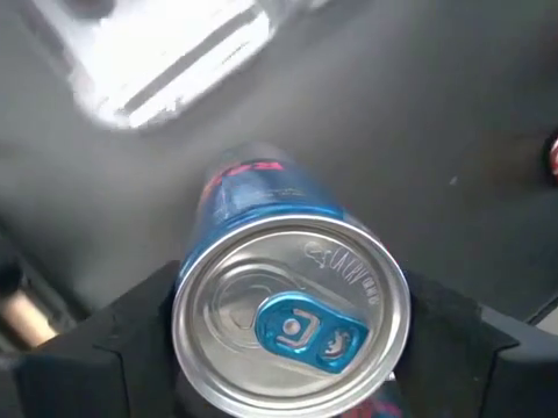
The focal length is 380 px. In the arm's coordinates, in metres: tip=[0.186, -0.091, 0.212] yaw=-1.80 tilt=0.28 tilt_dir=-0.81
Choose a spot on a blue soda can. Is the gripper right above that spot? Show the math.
Blue soda can: at (269, 203)
Going straight down, the gripper lands at: (278, 279)
Error right in the image ≈ -0.008 m
Error up in the image ≈ 0.024 m
Image right, in the arm's axes = (cos(yaw), sin(yaw)) = (cos(-1.80), sin(-1.80)) = (-0.227, -0.974)
Image up, in the arm's axes = (-sin(yaw), cos(yaw)) = (0.974, -0.227)
Move = error right × image right + error up × image up = -0.008 × (-0.227, -0.974) + 0.024 × (0.974, -0.227) = (0.025, 0.002) m
New position = tip + move = (0.186, -0.091) + (0.025, 0.002) = (0.211, -0.089) m
Distance to move = √(0.025² + 0.002²) = 0.025 m
Lined up (within 0.02 m)? 0.025 ≥ 0.02, so no
